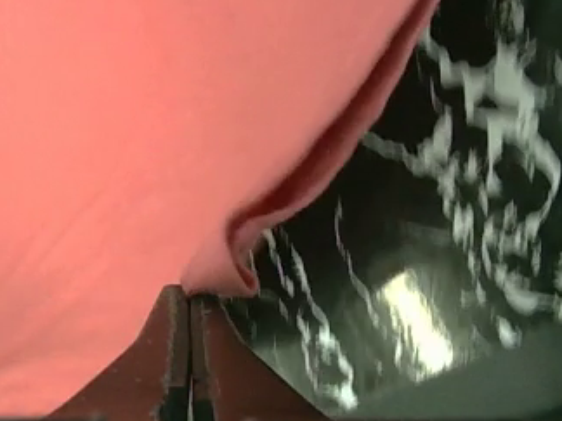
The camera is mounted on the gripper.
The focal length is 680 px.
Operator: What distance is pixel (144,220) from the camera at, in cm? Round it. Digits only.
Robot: 35
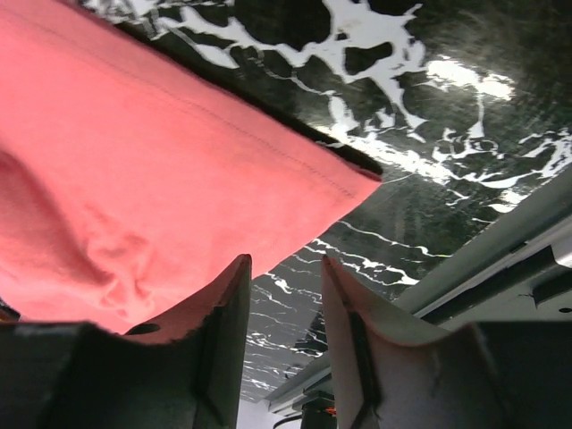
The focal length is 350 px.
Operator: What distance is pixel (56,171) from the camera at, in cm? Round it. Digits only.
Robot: 22
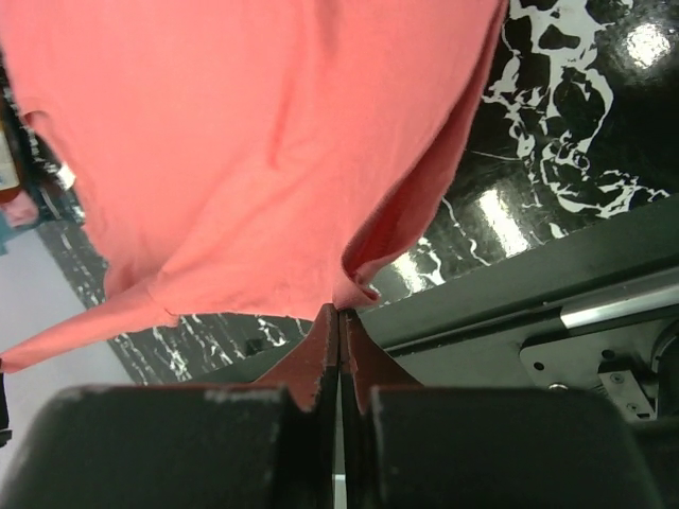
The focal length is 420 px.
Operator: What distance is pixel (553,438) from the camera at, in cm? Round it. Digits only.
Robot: 3
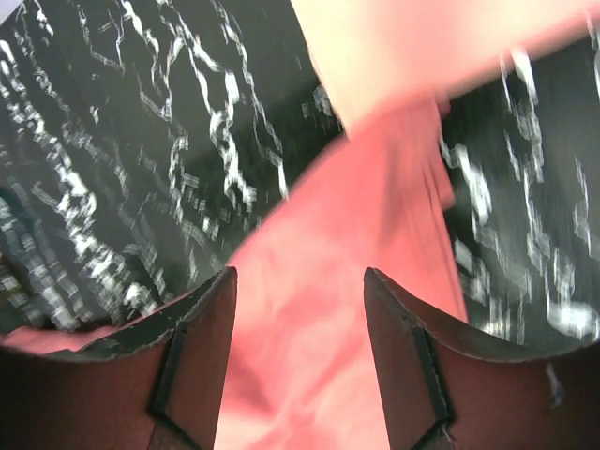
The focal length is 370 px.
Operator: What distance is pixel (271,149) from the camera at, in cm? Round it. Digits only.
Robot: 32
